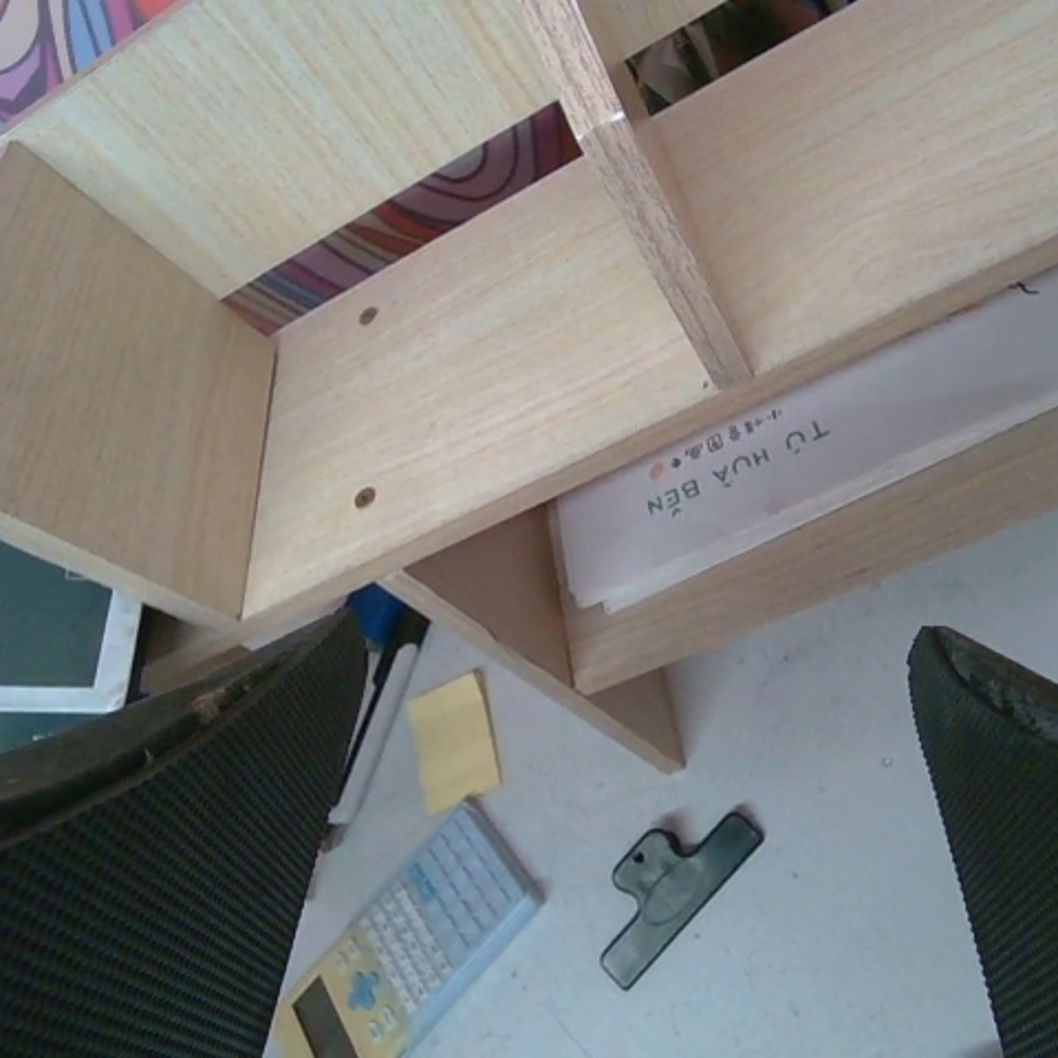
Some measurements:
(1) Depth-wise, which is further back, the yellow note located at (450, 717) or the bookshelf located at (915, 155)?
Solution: The yellow note
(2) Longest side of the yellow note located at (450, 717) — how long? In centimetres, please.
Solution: 7.5 centimetres
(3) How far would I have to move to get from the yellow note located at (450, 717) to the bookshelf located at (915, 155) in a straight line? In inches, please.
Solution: 16.4 inches
